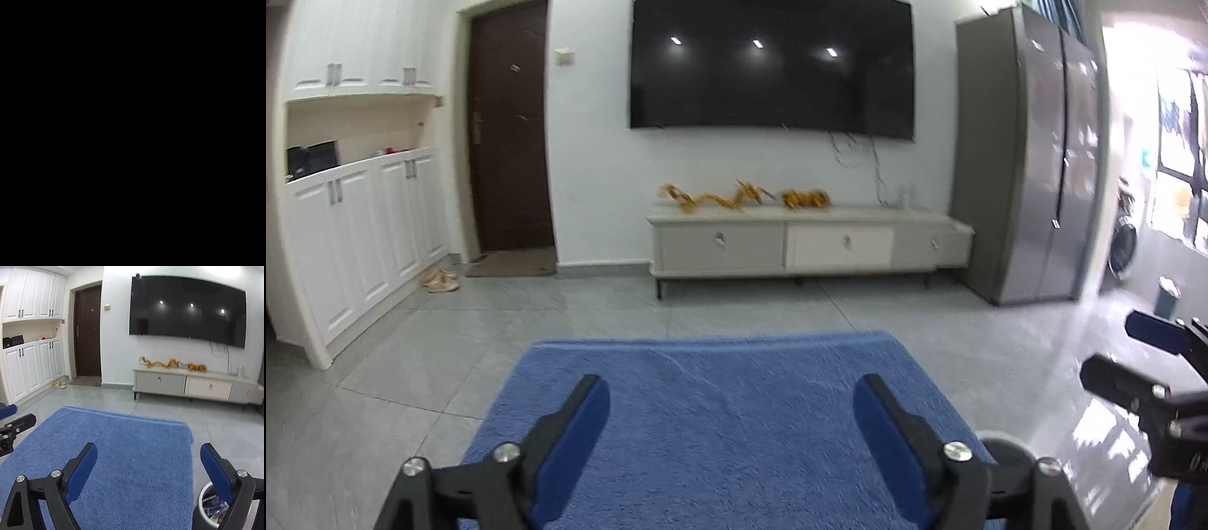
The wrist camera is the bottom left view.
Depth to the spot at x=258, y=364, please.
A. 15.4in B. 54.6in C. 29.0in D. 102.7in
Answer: B. 54.6in
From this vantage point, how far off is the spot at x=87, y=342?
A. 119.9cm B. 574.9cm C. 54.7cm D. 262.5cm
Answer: D. 262.5cm
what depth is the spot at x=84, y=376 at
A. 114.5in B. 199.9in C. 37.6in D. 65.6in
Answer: A. 114.5in
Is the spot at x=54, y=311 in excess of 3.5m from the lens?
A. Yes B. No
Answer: B. No
